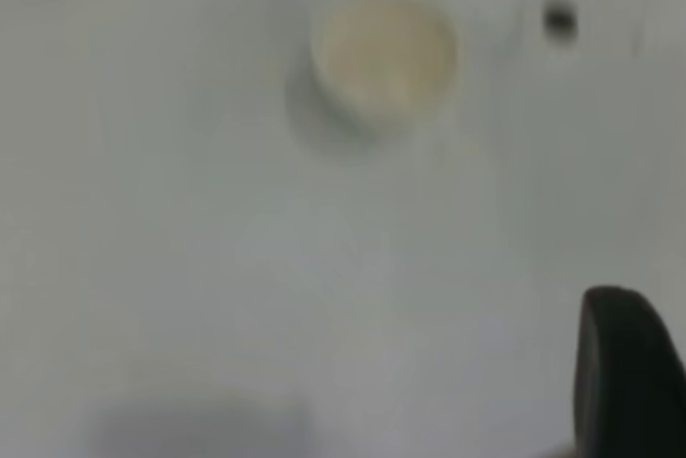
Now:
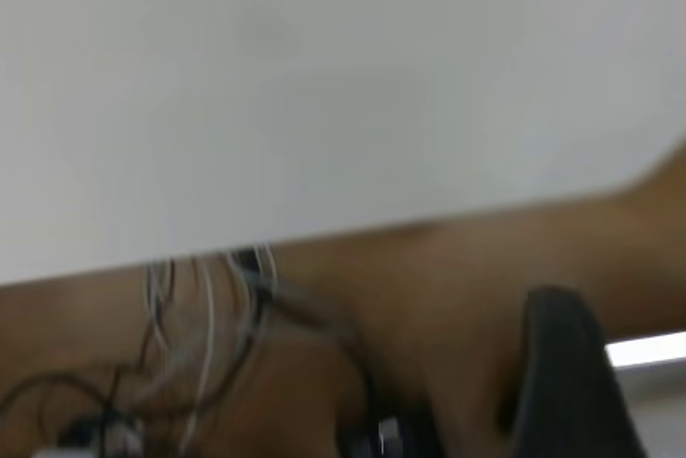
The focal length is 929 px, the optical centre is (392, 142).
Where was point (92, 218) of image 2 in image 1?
out of view
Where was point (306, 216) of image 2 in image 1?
out of view
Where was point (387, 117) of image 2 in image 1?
out of view
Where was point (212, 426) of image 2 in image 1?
out of view
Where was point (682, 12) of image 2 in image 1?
[424, 442]
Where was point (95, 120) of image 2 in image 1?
out of view
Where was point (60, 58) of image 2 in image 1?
out of view
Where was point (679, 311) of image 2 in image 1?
out of view
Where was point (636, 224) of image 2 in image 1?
out of view
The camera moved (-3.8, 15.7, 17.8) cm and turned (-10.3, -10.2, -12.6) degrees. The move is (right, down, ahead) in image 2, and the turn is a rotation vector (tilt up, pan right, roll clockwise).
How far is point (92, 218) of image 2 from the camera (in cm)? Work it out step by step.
In image 1: out of view, so can't triangulate
Depth: about 44.0 cm
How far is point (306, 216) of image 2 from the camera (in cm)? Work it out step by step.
In image 1: out of view, so can't triangulate
Depth: about 43.9 cm
